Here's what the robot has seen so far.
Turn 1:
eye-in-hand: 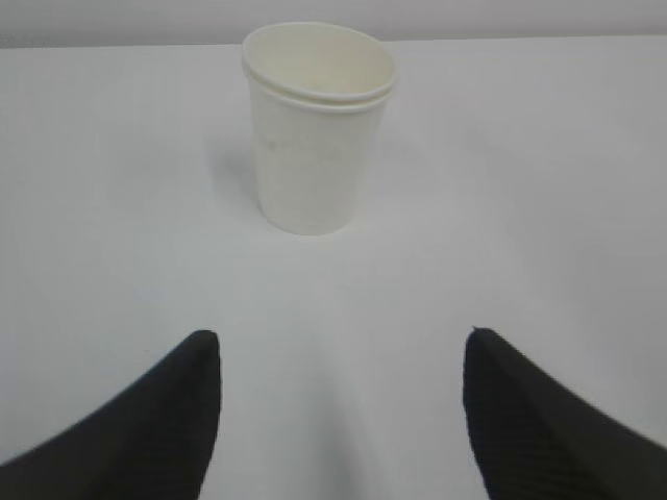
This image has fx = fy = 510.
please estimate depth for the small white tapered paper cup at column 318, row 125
Seen from the camera, the small white tapered paper cup at column 318, row 125 lies at a depth of 8.5 in.
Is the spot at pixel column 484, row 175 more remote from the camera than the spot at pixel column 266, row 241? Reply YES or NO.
YES
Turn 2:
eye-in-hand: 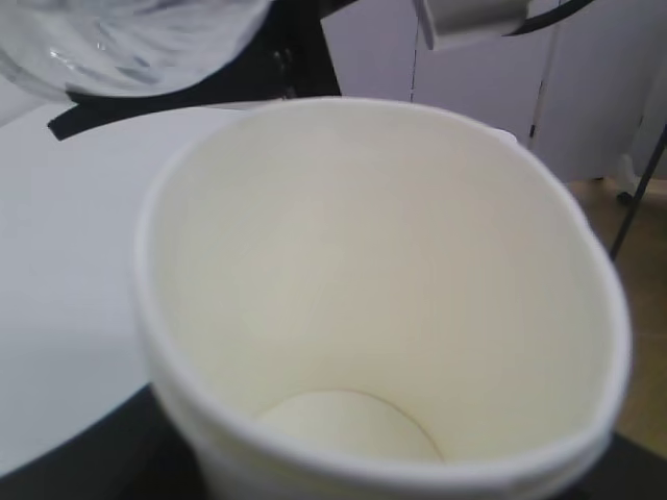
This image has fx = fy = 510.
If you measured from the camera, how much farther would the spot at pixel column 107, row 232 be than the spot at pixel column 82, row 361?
The spot at pixel column 107, row 232 is farther from the camera than the spot at pixel column 82, row 361 by 4.6 in.
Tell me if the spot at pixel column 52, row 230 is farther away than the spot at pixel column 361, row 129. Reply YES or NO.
YES
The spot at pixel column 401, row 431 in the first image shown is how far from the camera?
Seen from the camera, the spot at pixel column 401, row 431 in the first image shown lies at a depth of 7.8 in.
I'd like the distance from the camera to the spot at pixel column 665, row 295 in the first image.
The spot at pixel column 665, row 295 in the first image is at a depth of 10.7 in.
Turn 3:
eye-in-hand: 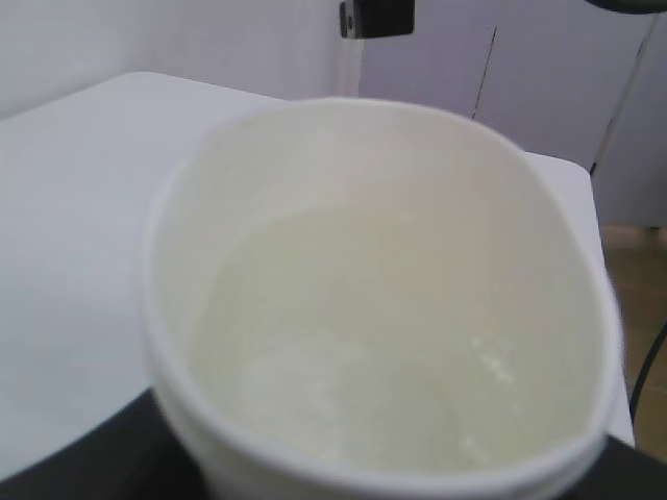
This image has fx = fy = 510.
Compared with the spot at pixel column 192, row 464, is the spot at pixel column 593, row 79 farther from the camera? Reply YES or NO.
YES
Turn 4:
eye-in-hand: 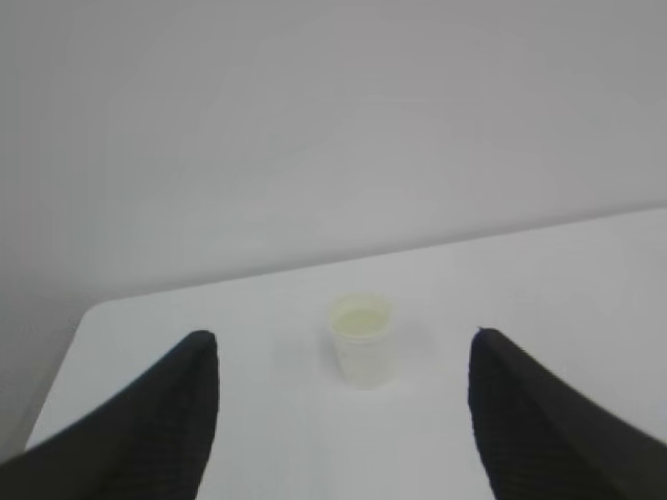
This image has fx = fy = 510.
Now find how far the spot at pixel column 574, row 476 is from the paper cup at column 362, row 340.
A straight line from the paper cup at column 362, row 340 to the spot at pixel column 574, row 476 would be 15.9 in long.
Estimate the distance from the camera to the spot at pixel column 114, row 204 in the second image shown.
The spot at pixel column 114, row 204 in the second image shown has a depth from the camera of 18.0 in.
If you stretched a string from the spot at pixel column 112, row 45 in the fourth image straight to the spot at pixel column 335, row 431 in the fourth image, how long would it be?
The distance of the spot at pixel column 112, row 45 in the fourth image from the spot at pixel column 335, row 431 in the fourth image is about 18.1 in.
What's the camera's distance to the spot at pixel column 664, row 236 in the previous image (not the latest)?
Along the camera's viewing axis, the spot at pixel column 664, row 236 in the previous image (not the latest) is 79.5 in out.
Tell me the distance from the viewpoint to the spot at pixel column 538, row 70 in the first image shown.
The spot at pixel column 538, row 70 in the first image shown lies at roughly 18.3 in from the camera.
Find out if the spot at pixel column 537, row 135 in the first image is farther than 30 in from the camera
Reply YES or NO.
NO
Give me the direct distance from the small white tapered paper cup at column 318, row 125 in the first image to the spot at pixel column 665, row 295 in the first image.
Between the small white tapered paper cup at column 318, row 125 in the first image and the spot at pixel column 665, row 295 in the first image, the distance is 8.0 in.
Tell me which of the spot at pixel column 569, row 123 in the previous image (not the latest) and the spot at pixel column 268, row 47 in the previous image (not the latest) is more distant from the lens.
Of the spot at pixel column 569, row 123 in the previous image (not the latest) and the spot at pixel column 268, row 47 in the previous image (not the latest), the one with the larger depth is the spot at pixel column 569, row 123 in the previous image (not the latest).
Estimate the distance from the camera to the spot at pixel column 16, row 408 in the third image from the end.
The depth of the spot at pixel column 16, row 408 in the third image from the end is 10.9 in.
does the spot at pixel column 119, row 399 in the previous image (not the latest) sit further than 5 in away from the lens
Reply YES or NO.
YES
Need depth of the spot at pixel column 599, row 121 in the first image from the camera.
Along the camera's viewing axis, the spot at pixel column 599, row 121 in the first image is 15.9 in out.
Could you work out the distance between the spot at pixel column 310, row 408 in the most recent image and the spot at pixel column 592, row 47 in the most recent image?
The spot at pixel column 592, row 47 in the most recent image lies at a distance from the spot at pixel column 310, row 408 in the most recent image of about 20.7 in.
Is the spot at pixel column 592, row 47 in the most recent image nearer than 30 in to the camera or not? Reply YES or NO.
YES
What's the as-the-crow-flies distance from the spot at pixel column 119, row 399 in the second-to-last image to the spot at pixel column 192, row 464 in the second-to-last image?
Taking depth into account, the spot at pixel column 119, row 399 in the second-to-last image and the spot at pixel column 192, row 464 in the second-to-last image are 8.1 in apart.
